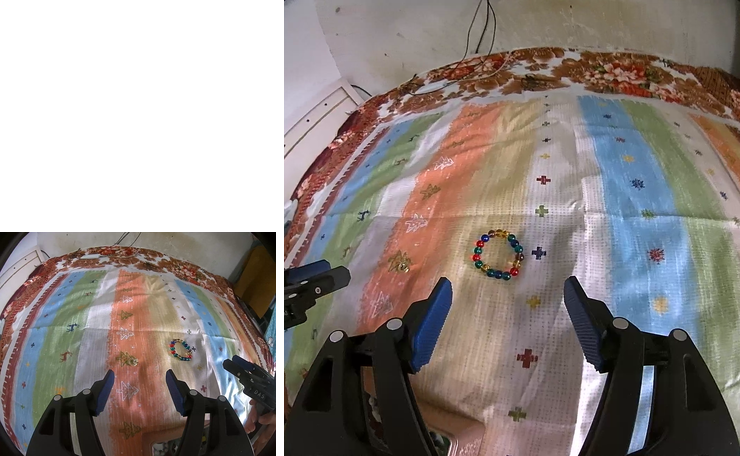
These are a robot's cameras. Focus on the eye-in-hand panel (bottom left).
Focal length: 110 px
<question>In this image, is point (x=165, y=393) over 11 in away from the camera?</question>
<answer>no</answer>
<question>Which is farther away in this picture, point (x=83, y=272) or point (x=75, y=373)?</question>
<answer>point (x=83, y=272)</answer>
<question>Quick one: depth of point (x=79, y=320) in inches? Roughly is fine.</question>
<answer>10 in</answer>
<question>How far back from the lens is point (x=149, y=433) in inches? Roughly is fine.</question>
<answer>6 in</answer>
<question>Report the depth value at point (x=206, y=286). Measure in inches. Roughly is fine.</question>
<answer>24 in</answer>
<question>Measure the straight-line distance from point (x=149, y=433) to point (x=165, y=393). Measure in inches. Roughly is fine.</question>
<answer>4 in</answer>
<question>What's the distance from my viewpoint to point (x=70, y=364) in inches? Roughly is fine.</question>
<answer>7 in</answer>
